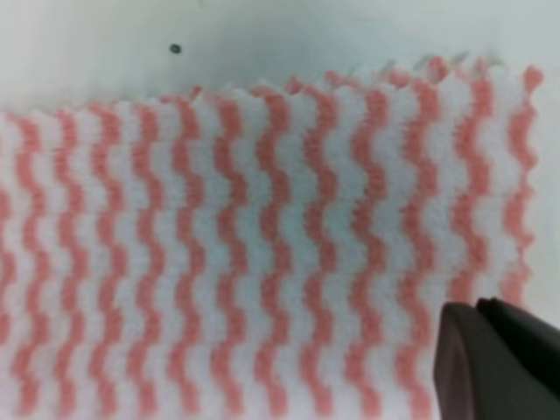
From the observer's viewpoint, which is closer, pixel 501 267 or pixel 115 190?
pixel 501 267

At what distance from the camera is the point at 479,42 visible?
157 millimetres

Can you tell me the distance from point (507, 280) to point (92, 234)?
13.2 cm

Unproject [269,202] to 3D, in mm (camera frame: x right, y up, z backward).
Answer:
(0, 7, -169)

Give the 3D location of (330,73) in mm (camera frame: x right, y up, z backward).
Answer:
(19, 47, -165)

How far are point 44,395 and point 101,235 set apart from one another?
2.31 inches

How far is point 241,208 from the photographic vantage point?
0.170 metres

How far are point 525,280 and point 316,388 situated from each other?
0.070 meters

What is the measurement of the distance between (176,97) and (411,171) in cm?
7.9

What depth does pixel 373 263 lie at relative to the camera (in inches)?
6.36

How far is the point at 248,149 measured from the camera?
17.0cm

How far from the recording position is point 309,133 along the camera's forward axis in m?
0.166

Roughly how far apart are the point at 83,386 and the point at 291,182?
3.85 inches

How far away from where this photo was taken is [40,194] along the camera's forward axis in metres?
0.184

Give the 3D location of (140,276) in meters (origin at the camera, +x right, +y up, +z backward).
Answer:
(-0.043, -0.017, -0.176)

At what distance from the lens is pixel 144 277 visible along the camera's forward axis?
0.176m

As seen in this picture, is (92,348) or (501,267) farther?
(92,348)

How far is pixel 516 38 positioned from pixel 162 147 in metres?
0.112

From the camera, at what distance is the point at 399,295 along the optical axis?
0.527ft

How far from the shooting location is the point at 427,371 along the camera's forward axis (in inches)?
6.28
